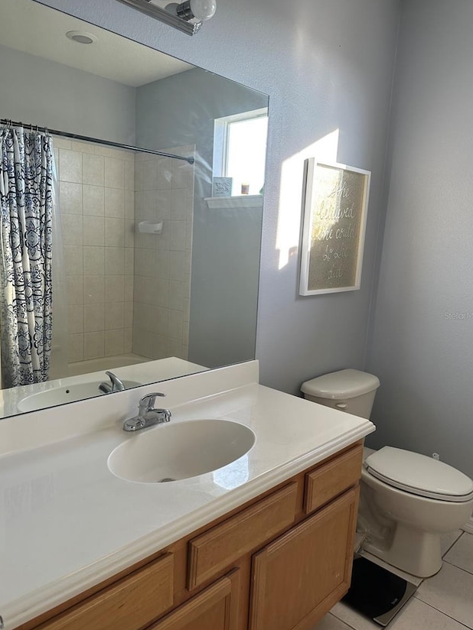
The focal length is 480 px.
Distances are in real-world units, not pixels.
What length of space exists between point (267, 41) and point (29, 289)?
127cm

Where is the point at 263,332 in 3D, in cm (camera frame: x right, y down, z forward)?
(11, 7, 201)

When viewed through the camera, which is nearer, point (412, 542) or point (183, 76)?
point (183, 76)

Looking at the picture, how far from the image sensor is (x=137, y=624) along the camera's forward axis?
964 millimetres

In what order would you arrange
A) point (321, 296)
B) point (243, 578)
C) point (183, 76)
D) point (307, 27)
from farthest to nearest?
1. point (321, 296)
2. point (307, 27)
3. point (183, 76)
4. point (243, 578)

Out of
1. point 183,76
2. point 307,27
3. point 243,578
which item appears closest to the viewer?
point 243,578

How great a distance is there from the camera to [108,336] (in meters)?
1.50

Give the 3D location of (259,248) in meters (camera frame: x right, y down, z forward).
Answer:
(0.09, -0.27, 1.91)

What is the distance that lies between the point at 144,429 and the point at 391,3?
2.37 meters

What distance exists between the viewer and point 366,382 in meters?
2.33

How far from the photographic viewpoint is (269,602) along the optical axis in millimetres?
1342

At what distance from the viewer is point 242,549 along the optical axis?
1203 mm

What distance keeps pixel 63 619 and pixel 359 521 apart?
1.78m

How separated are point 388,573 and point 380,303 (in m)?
1.35

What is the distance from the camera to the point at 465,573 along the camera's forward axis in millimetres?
2113

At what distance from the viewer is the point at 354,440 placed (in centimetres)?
154

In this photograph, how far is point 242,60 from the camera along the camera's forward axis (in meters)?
1.72

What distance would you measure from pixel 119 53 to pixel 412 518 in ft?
6.71

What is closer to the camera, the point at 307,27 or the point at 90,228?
the point at 90,228

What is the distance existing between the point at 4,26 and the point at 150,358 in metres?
1.00

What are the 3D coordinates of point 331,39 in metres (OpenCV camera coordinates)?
(0.41, -1.19, 2.05)

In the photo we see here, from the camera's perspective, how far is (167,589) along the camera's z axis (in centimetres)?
101

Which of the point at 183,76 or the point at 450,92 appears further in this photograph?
the point at 450,92
